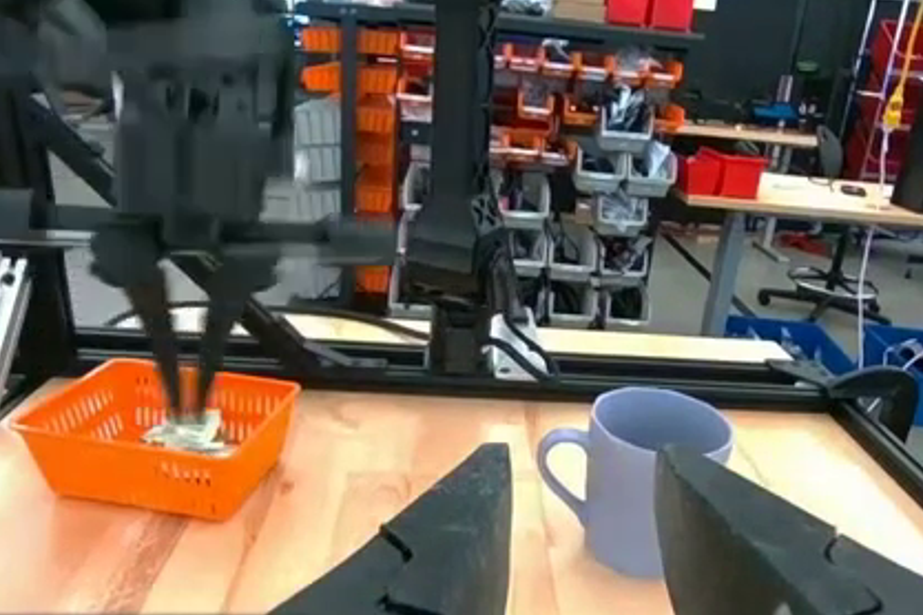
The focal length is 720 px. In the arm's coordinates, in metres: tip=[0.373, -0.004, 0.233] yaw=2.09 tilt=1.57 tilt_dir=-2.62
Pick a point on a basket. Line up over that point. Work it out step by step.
Basket: at (76, 452)
Spot straight below the gripper: below the image
Offset right in the image ≈ -0.272 m
Offset up in the image ≈ 0.298 m
Image right, in the arm's axes = (cos(yaw), sin(yaw)) = (cos(2.09), sin(2.09)) = (-0.496, 0.868)
Image up, in the arm's axes = (-sin(yaw), cos(yaw)) = (-0.868, -0.496)
Move = offset right × image right + offset up × image up = -0.272 × (-0.496, 0.868) + 0.298 × (-0.868, -0.496) = (-0.124, -0.384) m
Goal = tip + move = (0.373, -0.004) + (-0.124, -0.384) = (0.249, -0.388) m
Distance to move = √((-0.124)² + (-0.384)²) = 0.404 m
Lined up to begin with (within 0.02 m)? 0.404 ≥ 0.02, so no
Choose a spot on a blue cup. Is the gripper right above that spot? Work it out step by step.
Blue cup: at (647, 419)
Spot straight below the gripper: below the image
Offset right in the image ≈ 0.089 m
Offset up in the image ≈ 0.331 m
Image right, in the arm's axes = (cos(yaw), sin(yaw)) = (cos(2.09), sin(2.09)) = (-0.496, 0.868)
Image up, in the arm's axes = (-sin(yaw), cos(yaw)) = (-0.868, -0.496)
Move = offset right × image right + offset up × image up = 0.089 × (-0.496, 0.868) + 0.331 × (-0.868, -0.496) = (-0.331, -0.087) m
Goal = tip + move = (0.373, -0.004) + (-0.331, -0.087) = (0.042, -0.091) m
Distance to move = √((-0.331)² + (-0.087)²) = 0.342 m
Lined up (within 0.02 m)? 0.342 ≥ 0.02, so no
